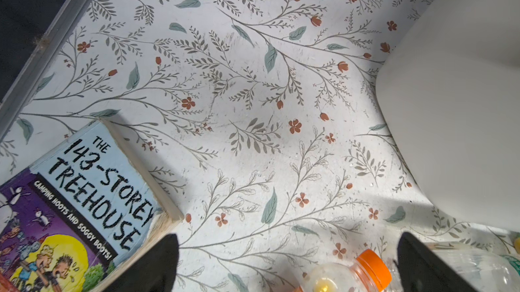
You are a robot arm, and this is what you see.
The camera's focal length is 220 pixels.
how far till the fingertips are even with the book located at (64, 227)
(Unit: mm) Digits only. 71
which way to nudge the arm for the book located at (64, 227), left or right left
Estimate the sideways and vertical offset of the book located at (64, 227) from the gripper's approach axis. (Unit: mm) left: 188, then down: 73
